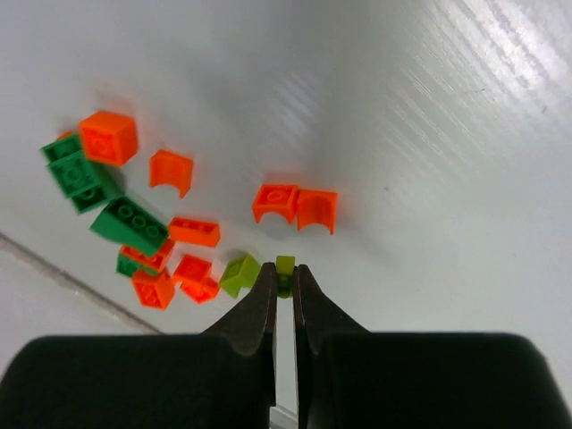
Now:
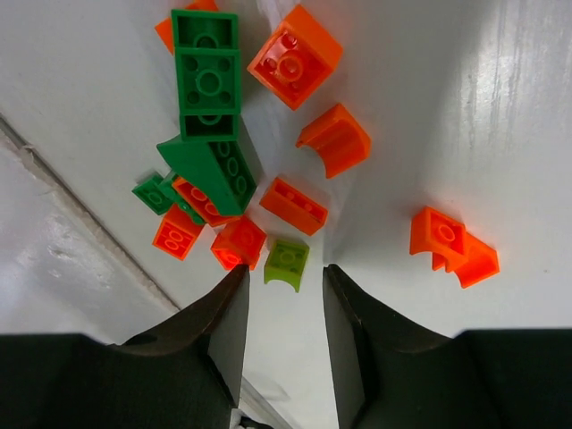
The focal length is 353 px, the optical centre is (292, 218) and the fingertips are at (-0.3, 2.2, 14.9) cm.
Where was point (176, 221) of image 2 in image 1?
[140, 278]
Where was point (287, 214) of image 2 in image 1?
[195, 239]
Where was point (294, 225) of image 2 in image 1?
[204, 245]
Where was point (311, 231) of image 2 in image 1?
[214, 244]
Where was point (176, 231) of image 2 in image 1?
[144, 287]
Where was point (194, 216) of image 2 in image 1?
[147, 270]
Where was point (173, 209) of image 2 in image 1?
[137, 271]
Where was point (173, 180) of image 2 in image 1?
[121, 249]
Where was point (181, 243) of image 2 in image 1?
[153, 295]
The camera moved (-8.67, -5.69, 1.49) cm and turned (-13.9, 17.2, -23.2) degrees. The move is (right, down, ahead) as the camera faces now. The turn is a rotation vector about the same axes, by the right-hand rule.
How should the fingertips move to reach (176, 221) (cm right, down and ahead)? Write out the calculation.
Same point in image 1: (140, 278)
Lens distortion: small
Corrected for the turn = (140, 278) rotated by (13.9, -17.2, 23.2) degrees = (-6, 93)
Disparity in x = -6 − 176 = -182 px
Pixels from centre = -6 − 292 = -298 px
Depth = (focal length × move right − pixels from centre × move ahead) ÷ disparity = (353 × (-8.67) − (-298) × 1.49) ÷ (-182) = (-3060.51 − (-444.02)) ÷ (-182) = -2616.49 ÷ (-182) = 14.4 cm
Right of the camera = (x − centre x) × depth ÷ focal length = (176 − 292) × 14.4 ÷ 353 = -4.7 cm
Down from the camera = (y − centre y) × depth ÷ focal length = (221 − 218) × 14.4 ÷ 353 = 0.1 cm
Offset = (right, down, depth) − fingertips = (-4.7, 0.1, 14.4) − (-0.3, 2.2, 14.9) = (-4.4, -2.1, -0.5) cm
Is that point where the fingertips would close? maybe
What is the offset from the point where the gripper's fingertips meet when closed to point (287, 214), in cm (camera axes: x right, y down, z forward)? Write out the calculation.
Same point in image 1: (195, 239)
Lens distortion: small
Corrected for the turn = (195, 239) rotated by (13.9, -17.2, 23.2) degrees = (82, 79)
Disparity in x = 82 − 287 = -205 px
Pixels from centre = 82 − 292 = -210 px
Depth = (focal length × move right − pixels from centre × move ahead) ÷ disparity = (353 × (-8.67) − (-210) × 1.49) ÷ (-205) = (-3060.51 − (-312.9)) ÷ (-205) = -2747.61 ÷ (-205) = 13.4 cm
Right of the camera = (x − centre x) × depth ÷ focal length = (287 − 292) × 13.4 ÷ 353 = -0.2 cm
Down from the camera = (y − centre y) × depth ÷ focal length = (214 − 218) × 13.4 ÷ 353 = -0.2 cm
Offset = (right, down, depth) − fingertips = (-0.2, -0.2, 13.4) − (-0.3, 2.2, 14.9) = (0.1, -2.4, -1.5) cm
Is that point where the fingertips would close? no
